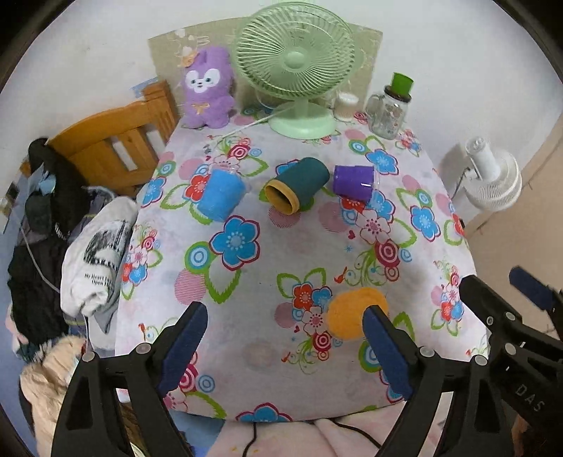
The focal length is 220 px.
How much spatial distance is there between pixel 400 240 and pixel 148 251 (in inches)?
18.69

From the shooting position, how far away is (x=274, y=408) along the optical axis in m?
0.248

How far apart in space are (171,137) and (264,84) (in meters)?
0.318

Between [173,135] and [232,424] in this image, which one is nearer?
[232,424]

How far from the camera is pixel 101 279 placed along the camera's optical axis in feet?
1.273

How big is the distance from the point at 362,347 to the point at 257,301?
0.583ft

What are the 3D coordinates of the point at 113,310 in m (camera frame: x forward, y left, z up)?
(0.428, 0.457, -0.178)

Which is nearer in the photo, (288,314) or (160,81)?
(288,314)

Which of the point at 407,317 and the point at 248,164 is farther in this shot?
the point at 248,164

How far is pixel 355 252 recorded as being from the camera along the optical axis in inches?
13.97

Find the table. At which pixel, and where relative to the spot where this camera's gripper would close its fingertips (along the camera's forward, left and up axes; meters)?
(267, 252), offset (0.222, 0.025, 0.022)

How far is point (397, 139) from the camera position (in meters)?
0.508

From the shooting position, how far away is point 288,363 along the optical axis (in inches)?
11.01

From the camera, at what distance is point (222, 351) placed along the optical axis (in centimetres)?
28.4

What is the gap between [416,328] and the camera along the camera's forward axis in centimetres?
29.7

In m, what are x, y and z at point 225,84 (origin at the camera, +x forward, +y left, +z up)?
(0.413, 0.143, 0.398)

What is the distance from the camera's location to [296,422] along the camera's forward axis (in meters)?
0.239

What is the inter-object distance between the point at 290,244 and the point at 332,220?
0.300 feet
